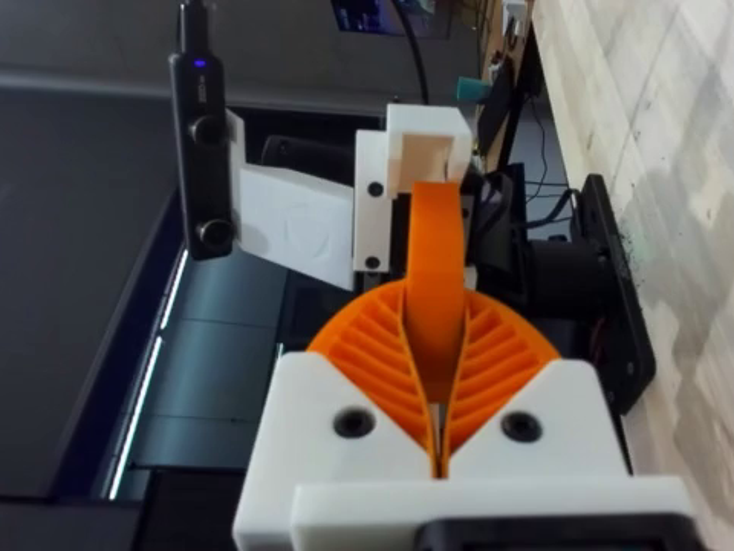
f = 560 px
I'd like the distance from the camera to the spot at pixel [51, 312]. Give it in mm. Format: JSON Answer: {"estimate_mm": 2175}
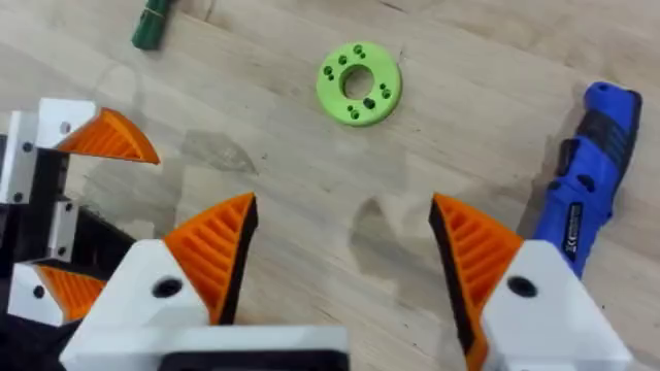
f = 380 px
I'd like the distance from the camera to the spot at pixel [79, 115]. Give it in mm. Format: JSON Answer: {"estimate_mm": 292}
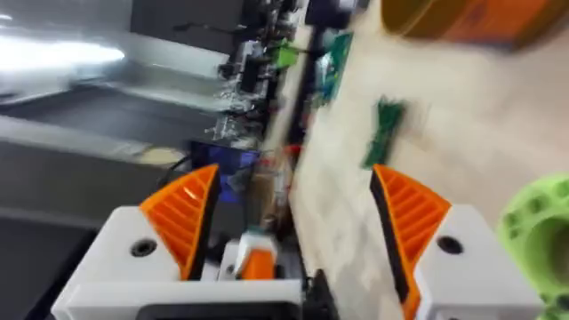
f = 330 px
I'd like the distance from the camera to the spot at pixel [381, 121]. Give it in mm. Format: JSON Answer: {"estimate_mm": 436}
